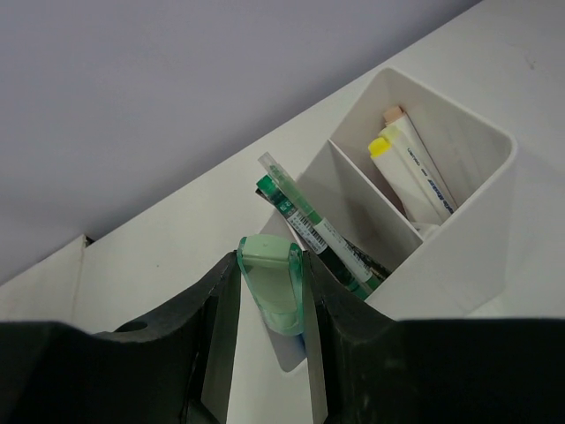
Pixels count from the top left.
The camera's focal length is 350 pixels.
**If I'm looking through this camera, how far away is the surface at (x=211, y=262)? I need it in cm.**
Its depth is about 36 cm.

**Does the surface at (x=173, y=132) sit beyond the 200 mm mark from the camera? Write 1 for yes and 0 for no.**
1

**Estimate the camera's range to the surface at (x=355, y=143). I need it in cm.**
Somewhere near 22 cm.

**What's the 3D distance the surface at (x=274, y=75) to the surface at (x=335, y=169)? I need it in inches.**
Just about 9 in.

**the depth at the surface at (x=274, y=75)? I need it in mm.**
It's roughly 411 mm from the lens.

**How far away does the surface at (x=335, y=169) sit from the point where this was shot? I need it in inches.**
It's 9 in away.

